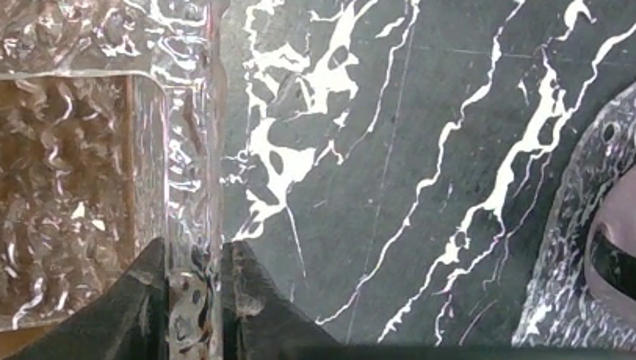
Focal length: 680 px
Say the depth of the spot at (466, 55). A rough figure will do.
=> 27 cm
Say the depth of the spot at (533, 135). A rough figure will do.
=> 29 cm
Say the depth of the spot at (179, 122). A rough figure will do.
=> 11 cm
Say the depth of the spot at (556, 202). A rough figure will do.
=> 31 cm
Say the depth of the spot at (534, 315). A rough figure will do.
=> 33 cm
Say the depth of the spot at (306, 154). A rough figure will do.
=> 25 cm
